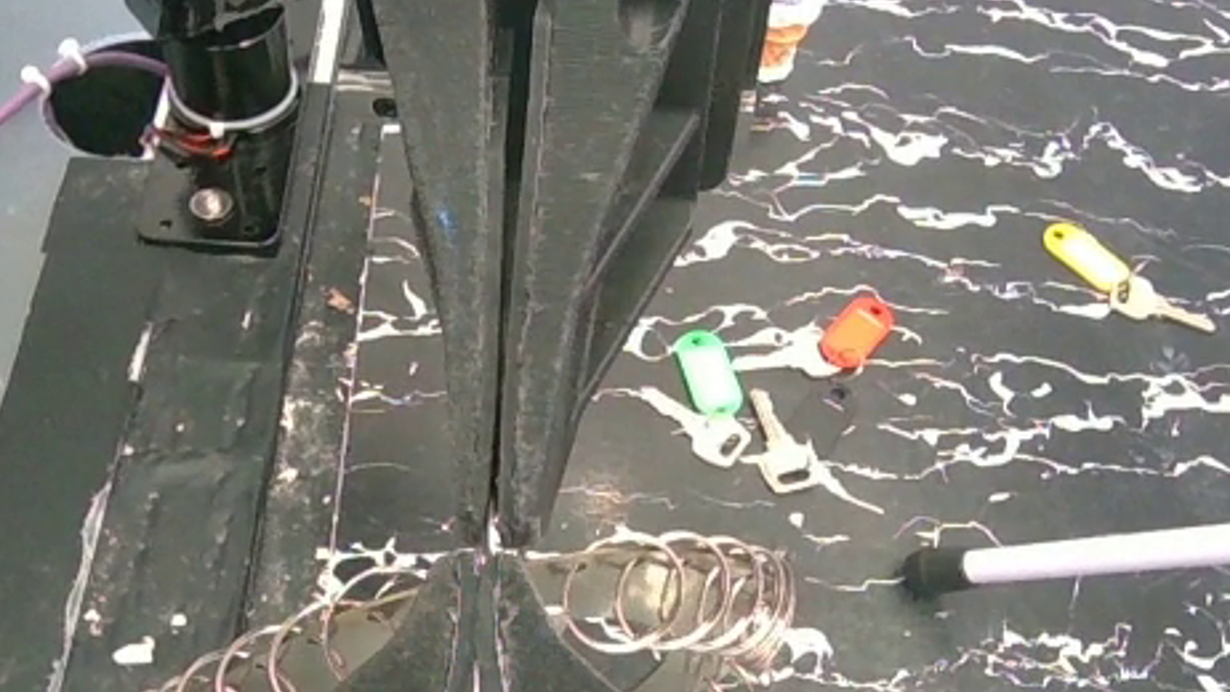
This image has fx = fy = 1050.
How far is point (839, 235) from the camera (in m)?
0.538
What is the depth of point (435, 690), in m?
0.094
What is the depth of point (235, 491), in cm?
44.3
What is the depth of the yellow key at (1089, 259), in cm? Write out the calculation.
Actual size: about 4.7 cm
Edge pixels: (1048, 226), (1121, 284)
Size in the image = sqrt((1121 - 1048)^2 + (284 - 226)^2) = 93 px
Distance = focal length * actual size / size in the image = 1050 * 4.7 / 93 = 53.1 cm
